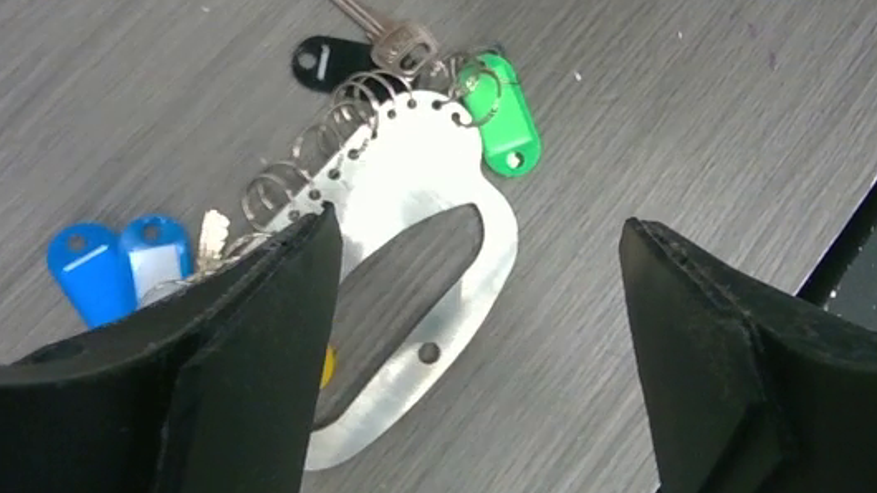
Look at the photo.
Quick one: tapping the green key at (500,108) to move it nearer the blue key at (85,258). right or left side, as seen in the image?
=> right
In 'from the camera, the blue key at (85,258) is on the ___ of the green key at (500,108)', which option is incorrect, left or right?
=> right
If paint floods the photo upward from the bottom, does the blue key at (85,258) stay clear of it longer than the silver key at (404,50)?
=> no
